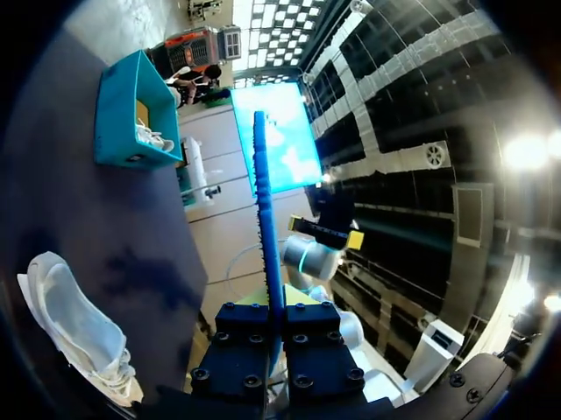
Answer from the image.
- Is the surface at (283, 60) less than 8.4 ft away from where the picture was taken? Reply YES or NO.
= NO
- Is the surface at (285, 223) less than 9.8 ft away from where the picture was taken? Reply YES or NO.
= YES
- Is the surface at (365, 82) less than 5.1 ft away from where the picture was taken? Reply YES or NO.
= NO
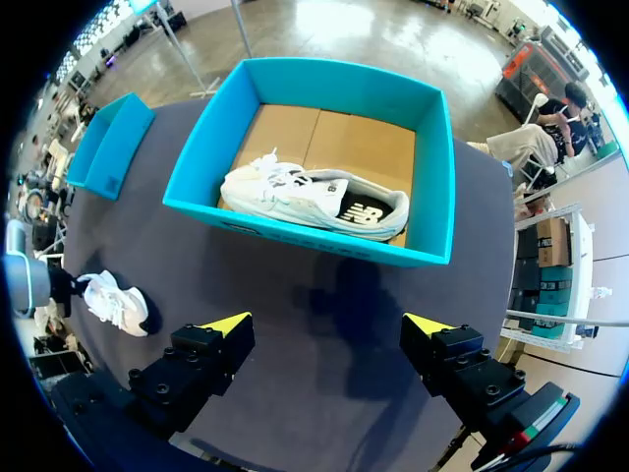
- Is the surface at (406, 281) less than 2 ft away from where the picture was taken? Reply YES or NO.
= YES
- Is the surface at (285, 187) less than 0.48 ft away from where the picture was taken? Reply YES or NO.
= NO
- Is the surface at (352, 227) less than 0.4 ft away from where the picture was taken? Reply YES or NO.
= NO
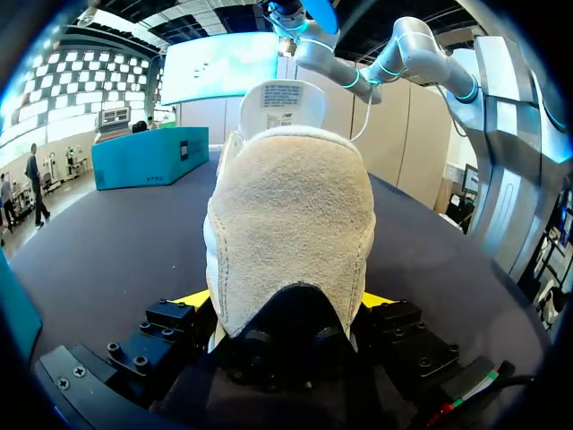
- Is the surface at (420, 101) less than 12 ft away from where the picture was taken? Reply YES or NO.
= YES
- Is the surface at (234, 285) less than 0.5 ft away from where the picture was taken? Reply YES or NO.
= YES
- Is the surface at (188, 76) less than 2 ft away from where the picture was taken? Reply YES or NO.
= NO
